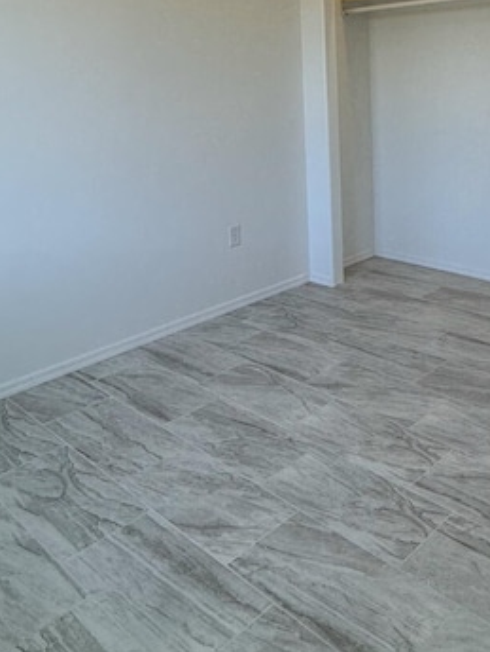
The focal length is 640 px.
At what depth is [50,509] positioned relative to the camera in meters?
2.59

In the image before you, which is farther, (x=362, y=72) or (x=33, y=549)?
(x=362, y=72)

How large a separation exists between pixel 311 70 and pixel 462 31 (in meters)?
1.06

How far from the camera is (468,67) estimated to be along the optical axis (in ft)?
12.6

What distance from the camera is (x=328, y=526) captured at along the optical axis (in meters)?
2.31

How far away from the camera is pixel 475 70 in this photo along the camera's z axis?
3809mm

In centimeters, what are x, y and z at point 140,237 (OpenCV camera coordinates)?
(-55, -51, 361)

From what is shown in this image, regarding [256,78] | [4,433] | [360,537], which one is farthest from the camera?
[256,78]

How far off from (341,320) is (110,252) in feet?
4.42

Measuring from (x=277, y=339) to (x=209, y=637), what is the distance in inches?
73.1

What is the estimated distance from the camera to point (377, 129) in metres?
4.59

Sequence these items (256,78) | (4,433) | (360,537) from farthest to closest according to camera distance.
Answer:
(256,78) → (4,433) → (360,537)

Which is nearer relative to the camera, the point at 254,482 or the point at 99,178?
the point at 254,482

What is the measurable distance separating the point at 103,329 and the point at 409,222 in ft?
7.56

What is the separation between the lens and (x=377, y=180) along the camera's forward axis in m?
4.75

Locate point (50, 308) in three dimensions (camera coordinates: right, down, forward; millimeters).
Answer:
(-912, -134, 3404)

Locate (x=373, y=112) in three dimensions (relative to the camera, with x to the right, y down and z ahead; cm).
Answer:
(95, -159, 455)

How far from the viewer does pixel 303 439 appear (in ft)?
9.13

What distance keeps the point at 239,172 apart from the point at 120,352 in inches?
47.3

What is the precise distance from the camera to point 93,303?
3547mm

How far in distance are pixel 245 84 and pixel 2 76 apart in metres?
1.41

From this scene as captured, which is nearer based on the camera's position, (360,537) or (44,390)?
(360,537)

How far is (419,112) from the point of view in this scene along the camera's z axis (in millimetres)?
4251
